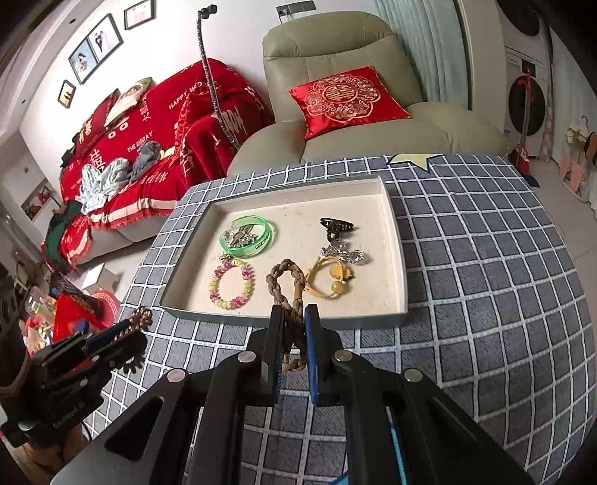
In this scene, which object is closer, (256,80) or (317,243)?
(317,243)

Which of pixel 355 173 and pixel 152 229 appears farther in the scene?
pixel 152 229

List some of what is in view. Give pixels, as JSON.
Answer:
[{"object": "green bangle", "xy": [249, 235]}, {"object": "yellow cord bracelet", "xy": [330, 284]}, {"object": "tan braided cord bracelet", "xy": [286, 278]}]

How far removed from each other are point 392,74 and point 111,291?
2221 mm

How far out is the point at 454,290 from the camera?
0.202 m

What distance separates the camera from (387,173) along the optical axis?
1.162 feet

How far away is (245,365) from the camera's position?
0.073 meters

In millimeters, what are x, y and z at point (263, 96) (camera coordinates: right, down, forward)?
(-204, -1124, 1344)

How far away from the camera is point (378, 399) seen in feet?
0.181

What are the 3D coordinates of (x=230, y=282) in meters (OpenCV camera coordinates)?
(-0.082, 0.037, 0.295)

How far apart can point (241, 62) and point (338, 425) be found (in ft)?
6.030

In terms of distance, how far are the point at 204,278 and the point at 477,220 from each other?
403 millimetres

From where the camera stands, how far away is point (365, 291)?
0.769ft

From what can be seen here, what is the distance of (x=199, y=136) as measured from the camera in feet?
2.573

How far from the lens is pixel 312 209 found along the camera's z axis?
0.341 meters

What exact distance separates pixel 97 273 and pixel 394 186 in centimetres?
183.7

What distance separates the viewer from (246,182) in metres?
0.468

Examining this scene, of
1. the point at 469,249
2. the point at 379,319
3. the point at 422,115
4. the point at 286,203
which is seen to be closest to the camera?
the point at 379,319
